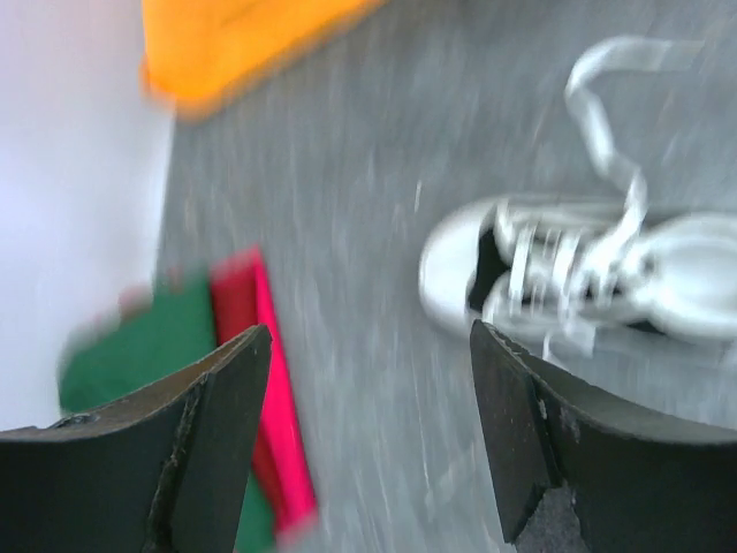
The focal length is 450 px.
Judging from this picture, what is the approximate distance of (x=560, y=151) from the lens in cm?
33.9

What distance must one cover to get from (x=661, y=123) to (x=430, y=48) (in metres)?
0.206

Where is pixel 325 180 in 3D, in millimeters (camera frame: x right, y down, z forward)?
(-49, -96, 445)

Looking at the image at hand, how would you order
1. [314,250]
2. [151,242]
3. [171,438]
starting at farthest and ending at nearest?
1. [151,242]
2. [314,250]
3. [171,438]

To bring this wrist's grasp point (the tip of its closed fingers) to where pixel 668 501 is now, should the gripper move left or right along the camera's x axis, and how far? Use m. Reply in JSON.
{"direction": "right", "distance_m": 0.036}

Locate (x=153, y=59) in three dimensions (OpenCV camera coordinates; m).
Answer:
(-0.245, -0.242, 0.493)

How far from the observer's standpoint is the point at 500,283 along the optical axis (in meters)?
0.300

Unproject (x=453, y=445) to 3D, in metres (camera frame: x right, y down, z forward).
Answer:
(0.059, 0.128, 0.344)

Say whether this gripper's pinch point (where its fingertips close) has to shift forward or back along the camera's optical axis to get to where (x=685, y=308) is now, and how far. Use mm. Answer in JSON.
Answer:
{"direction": "forward", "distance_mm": 69}

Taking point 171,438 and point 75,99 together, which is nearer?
point 171,438

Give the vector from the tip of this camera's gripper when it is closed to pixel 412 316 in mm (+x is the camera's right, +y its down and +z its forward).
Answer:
(33, 13, 227)

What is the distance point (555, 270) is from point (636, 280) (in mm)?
52

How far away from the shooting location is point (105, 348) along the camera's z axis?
1.479ft

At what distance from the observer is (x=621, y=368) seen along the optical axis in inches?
11.71

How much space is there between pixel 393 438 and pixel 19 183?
440mm

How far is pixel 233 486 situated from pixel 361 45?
44.3 centimetres

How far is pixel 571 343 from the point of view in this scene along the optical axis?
264 millimetres

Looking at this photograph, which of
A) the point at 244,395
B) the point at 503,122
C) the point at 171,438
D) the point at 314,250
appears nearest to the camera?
the point at 171,438

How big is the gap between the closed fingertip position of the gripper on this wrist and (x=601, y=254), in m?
0.161

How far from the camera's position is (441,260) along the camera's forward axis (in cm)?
33.1

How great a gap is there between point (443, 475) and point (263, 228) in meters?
0.295

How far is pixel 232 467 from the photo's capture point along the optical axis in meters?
0.109

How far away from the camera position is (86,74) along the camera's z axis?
0.506 m

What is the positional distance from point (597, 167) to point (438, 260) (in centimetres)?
13.3

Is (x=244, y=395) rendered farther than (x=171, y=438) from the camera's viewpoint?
Yes

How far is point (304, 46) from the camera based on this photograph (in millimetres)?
488

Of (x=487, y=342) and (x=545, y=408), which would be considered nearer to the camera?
(x=545, y=408)
